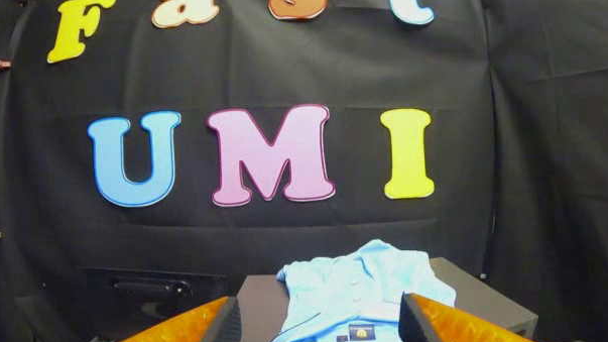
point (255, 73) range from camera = 37.4 inches.
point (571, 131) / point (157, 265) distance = 49.9 inches.
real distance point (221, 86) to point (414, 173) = 25.7 inches.
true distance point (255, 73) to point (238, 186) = 15.3 inches.
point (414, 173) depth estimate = 37.2 inches.
